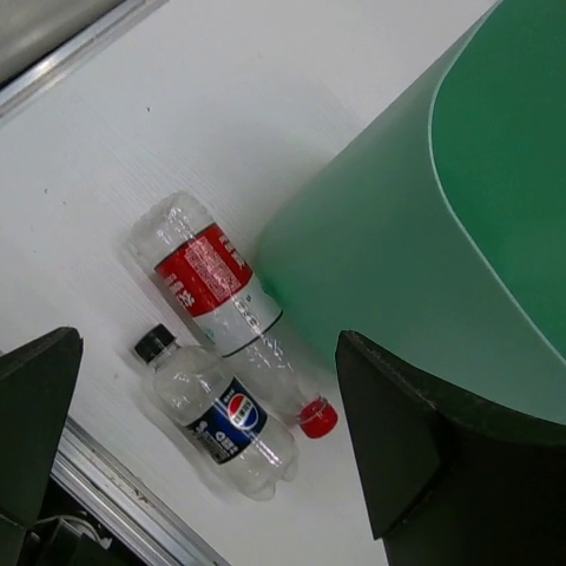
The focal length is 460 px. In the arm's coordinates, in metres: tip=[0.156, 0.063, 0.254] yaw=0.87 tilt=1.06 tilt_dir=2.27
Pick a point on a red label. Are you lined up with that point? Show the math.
Red label: at (205, 270)
Spot straight below the gripper: (136, 350)
Offset right in the picture ≈ 0.048 m
Offset up in the picture ≈ 0.060 m
Picture right, in the arm's axes = (cos(yaw), sin(yaw)) = (cos(0.87), sin(0.87)) = (0.645, 0.764)
Picture up, in the arm's axes = (-sin(yaw), cos(yaw)) = (-0.764, 0.645)
Move = offset right × picture right + offset up × picture up = 0.048 × (0.645, 0.764) + 0.060 × (-0.764, 0.645) = (-0.015, 0.075) m
Goal = tip + move = (0.156, 0.063) + (-0.015, 0.075) = (0.141, 0.138) m
Distance to move = √((-0.015)² + 0.075²) = 0.076 m
Lined up (within 0.02 m)? 0.076 ≥ 0.02, so no
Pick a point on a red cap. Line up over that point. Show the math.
Red cap: at (318, 418)
Spot straight below the gripper: (136, 350)
Offset right in the picture ≈ 0.149 m
Offset up in the picture ≈ -0.055 m
Picture right, in the arm's axes = (cos(yaw), sin(yaw)) = (cos(0.87), sin(0.87)) = (0.645, 0.764)
Picture up, in the arm's axes = (-sin(yaw), cos(yaw)) = (-0.764, 0.645)
Move = offset right × picture right + offset up × picture up = 0.149 × (0.645, 0.764) + (-0.055) × (-0.764, 0.645) = (0.138, 0.078) m
Goal = tip + move = (0.156, 0.063) + (0.138, 0.078) = (0.294, 0.141) m
Distance to move = √(0.138² + 0.078²) = 0.159 m
Lined up before moving (within 0.02 m)? 0.159 ≥ 0.02, so no
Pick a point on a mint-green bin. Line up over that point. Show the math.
Mint-green bin: at (447, 241)
Spot straight below the gripper: (136, 350)
Offset right in the picture ≈ 0.094 m
Offset up in the picture ≈ 0.037 m
Picture right, in the arm's axes = (cos(yaw), sin(yaw)) = (cos(0.87), sin(0.87)) = (0.645, 0.764)
Picture up, in the arm's axes = (-sin(yaw), cos(yaw)) = (-0.764, 0.645)
Move = offset right × picture right + offset up × picture up = 0.094 × (0.645, 0.764) + 0.037 × (-0.764, 0.645) = (0.032, 0.096) m
Goal = tip + move = (0.156, 0.063) + (0.032, 0.096) = (0.188, 0.159) m
Distance to move = √(0.032² + 0.096²) = 0.101 m
Lined up before moving (within 0.02 m)? 0.101 ≥ 0.02, so no
